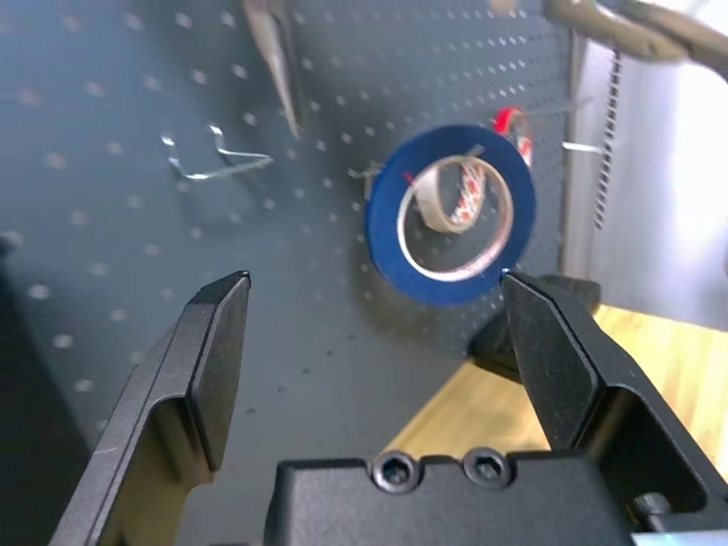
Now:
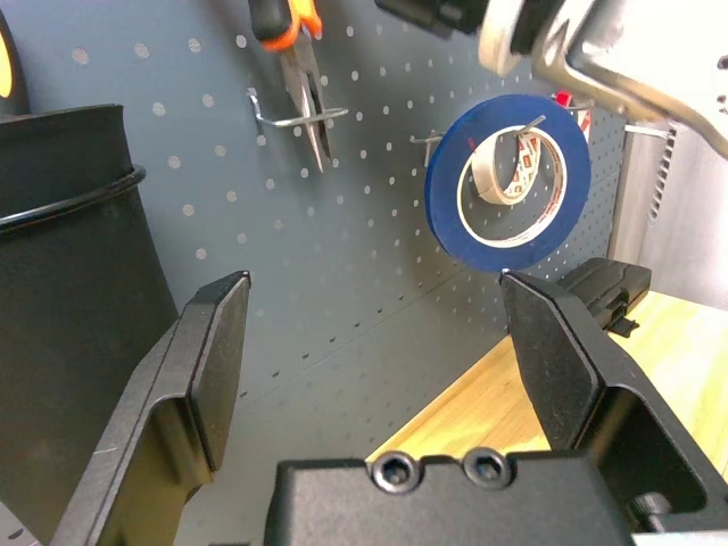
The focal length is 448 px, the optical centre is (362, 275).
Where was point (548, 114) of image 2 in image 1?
[488, 141]
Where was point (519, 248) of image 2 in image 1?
[468, 279]
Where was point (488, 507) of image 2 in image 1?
on the gripper
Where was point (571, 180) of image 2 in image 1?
[516, 204]
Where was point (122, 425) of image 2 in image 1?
on the gripper
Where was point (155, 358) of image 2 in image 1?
on the gripper
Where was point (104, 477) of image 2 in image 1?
on the gripper
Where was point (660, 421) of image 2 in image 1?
on the gripper
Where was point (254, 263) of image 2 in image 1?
hidden
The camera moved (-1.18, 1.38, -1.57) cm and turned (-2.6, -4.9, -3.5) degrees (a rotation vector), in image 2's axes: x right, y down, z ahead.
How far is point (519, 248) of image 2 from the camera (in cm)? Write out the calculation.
In image 1: (468, 279)
Lens distortion: small
Without the rotation = (468, 279) rotated by (2.6, 4.9, 3.5) degrees = (510, 266)
Disparity in y = 266 - 248 = 18 px
Pixels from centre = 266 - 275 = -9 px
Depth = (focal length × move down - pixels from centre × move ahead) / disparity = (448 × 1.38 - (-9) × (-1.57)) / 18 = (618.24 - 14.13) / 18 = 604.11 / 18 = 33.6 cm
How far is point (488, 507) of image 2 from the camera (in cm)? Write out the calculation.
In image 1: it moves with the camera, so can't triangulate
Depth by eye ≈ 5.6 cm
